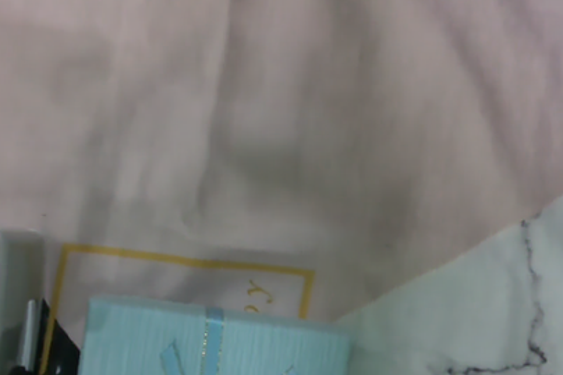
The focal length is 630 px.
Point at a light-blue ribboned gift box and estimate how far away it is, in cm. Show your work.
Location: (166, 347)
Opposite edges: (80, 363), (347, 363)
Size in the image = 347 - 80 = 267 px
Real size ≈ 15.0 cm
Distance from the camera = focal length × real size / size in the image = 630 × 15.0 / 267 = 35.4 cm
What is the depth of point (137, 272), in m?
0.420
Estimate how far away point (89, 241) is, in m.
0.420
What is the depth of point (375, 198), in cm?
42.3
